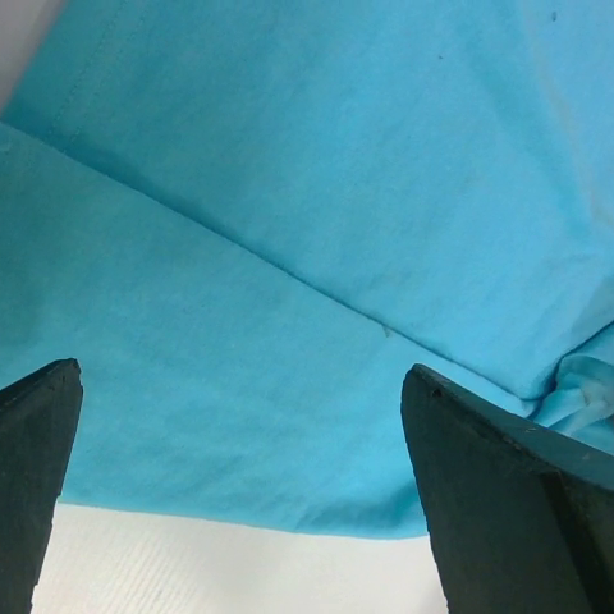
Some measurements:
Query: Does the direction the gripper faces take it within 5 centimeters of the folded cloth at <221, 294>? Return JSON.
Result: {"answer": true}
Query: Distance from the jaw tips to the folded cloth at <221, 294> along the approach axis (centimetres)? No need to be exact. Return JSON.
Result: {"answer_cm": 5}
